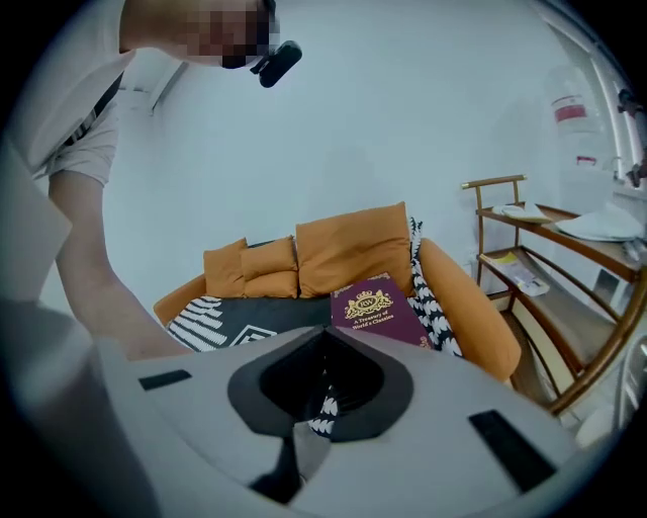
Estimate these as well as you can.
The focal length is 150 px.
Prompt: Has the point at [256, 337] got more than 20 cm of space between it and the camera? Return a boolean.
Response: True

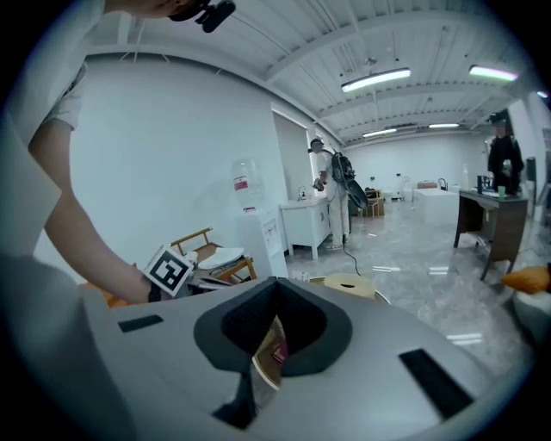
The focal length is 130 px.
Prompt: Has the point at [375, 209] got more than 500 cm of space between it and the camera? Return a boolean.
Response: False

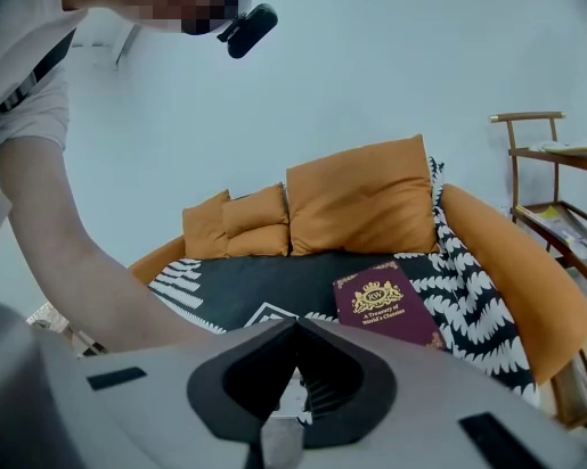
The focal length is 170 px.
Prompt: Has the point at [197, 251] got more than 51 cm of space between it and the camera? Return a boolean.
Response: True

